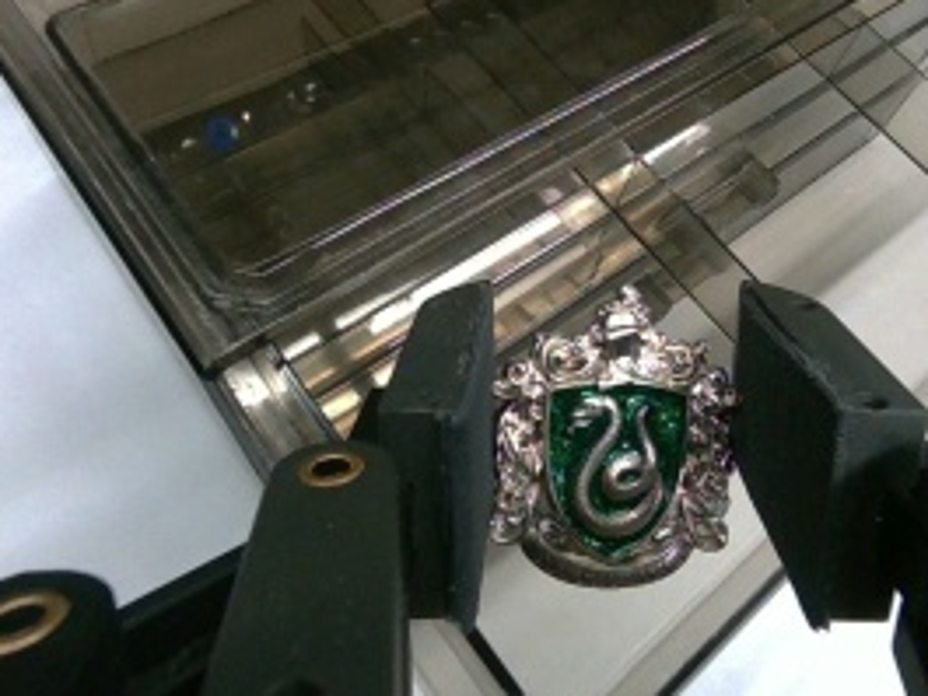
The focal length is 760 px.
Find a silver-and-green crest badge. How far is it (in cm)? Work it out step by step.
Position in the image: (614, 421)
Edge pixels: (497, 434), (725, 440)
Apparent size = sqrt((725 - 497)^2 + (440 - 434)^2) = 228 px
True size: about 2.7 cm
Depth = focal length * true size / apparent size = 760 * 2.7 / 228 = 9.0 cm
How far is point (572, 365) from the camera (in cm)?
8.7
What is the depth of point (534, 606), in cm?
18.6
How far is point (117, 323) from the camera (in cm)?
20.4
